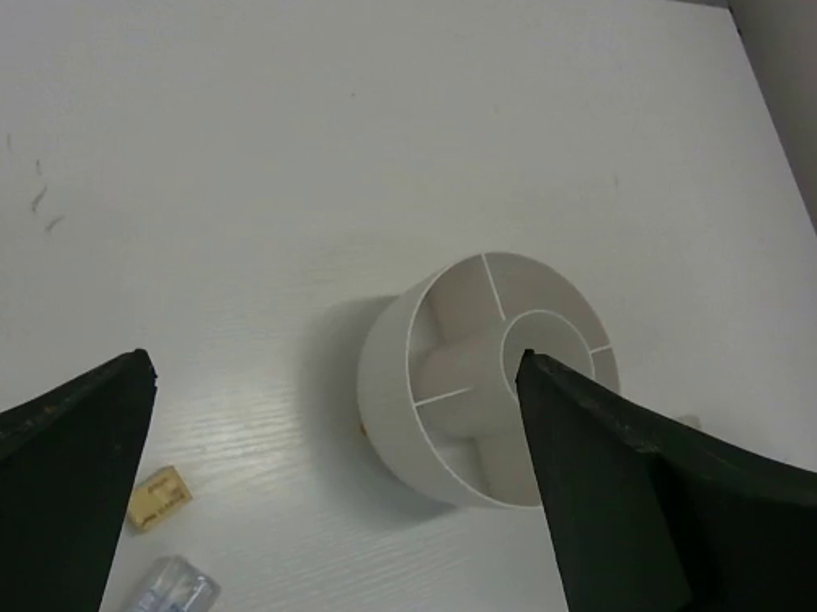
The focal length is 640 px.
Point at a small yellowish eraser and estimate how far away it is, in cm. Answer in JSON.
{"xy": [163, 492], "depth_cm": 34.7}
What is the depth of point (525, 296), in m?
0.411
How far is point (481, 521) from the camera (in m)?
0.427
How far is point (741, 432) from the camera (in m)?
0.549
